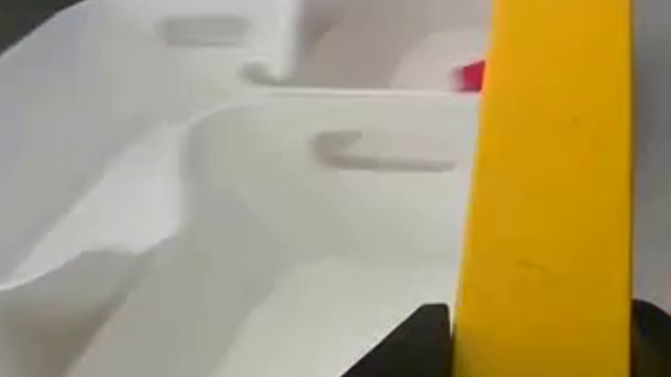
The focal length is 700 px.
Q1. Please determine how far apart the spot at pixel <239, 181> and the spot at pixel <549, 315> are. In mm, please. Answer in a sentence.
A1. The straight-line distance between the spot at pixel <239, 181> and the spot at pixel <549, 315> is 198 millimeters.

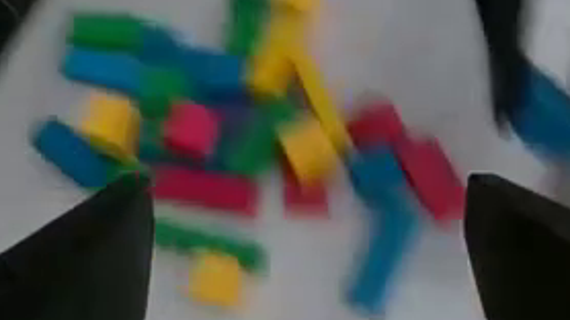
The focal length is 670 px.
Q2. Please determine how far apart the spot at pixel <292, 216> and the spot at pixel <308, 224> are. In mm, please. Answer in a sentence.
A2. The straight-line distance between the spot at pixel <292, 216> and the spot at pixel <308, 224> is 13 millimeters.

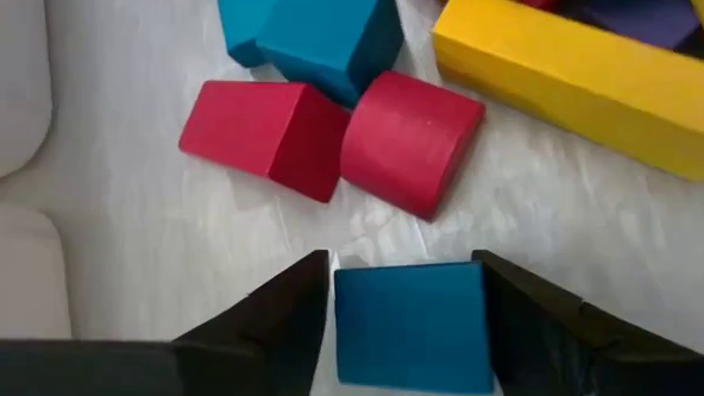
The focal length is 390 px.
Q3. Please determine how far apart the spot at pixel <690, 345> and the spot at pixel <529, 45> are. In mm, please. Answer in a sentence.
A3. The straight-line distance between the spot at pixel <690, 345> and the spot at pixel <529, 45> is 83 millimeters.

